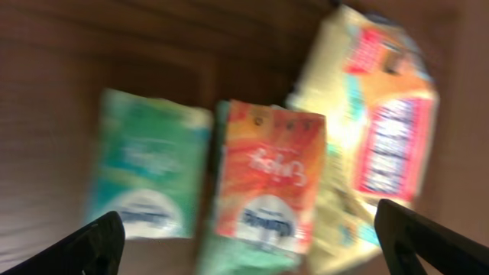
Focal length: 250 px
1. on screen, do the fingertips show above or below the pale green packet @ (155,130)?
below
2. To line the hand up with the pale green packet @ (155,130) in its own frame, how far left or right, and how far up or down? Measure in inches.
1.8 to the left / 0.8 up
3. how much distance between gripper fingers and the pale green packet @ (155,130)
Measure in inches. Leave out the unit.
2.7
